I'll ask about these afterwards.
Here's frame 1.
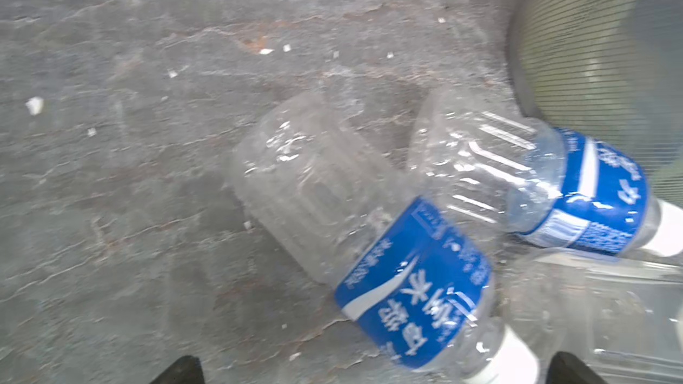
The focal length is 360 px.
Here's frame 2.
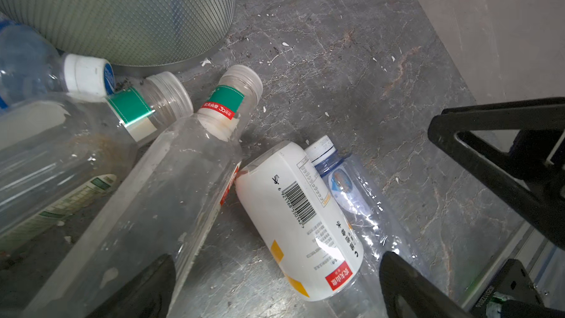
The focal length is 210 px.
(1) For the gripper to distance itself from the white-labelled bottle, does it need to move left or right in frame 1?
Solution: left
